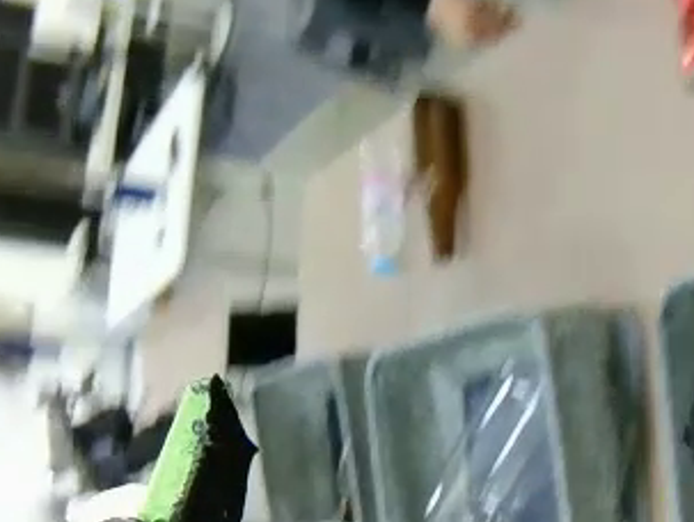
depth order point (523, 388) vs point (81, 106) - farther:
Point (81, 106)
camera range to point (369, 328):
3.6 ft
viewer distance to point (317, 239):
4.2 ft
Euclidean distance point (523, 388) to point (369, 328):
1.2 ft
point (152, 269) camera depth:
7.8 ft
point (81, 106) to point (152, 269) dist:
13.3 ft
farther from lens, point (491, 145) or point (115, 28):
Point (115, 28)
